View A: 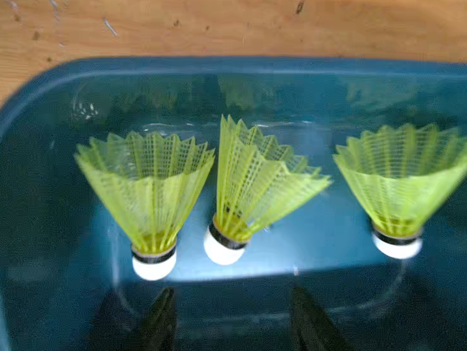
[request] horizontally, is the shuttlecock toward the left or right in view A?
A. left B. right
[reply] B
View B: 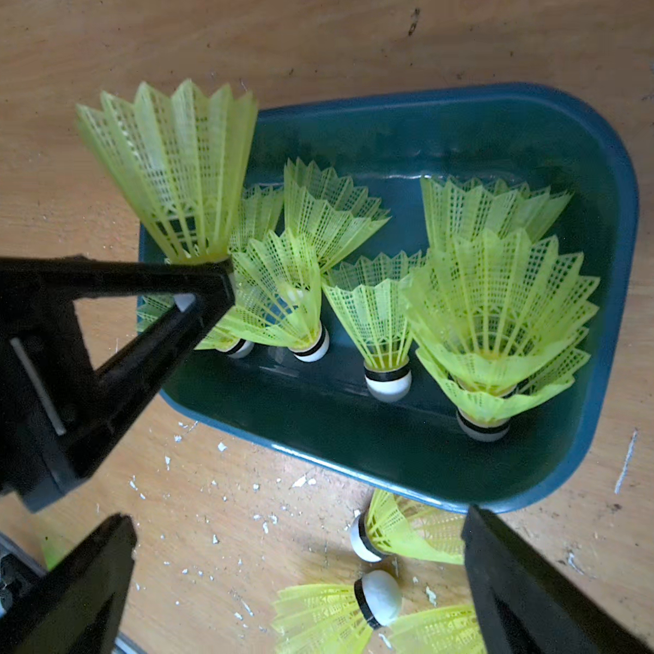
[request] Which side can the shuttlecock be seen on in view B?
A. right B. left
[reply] B
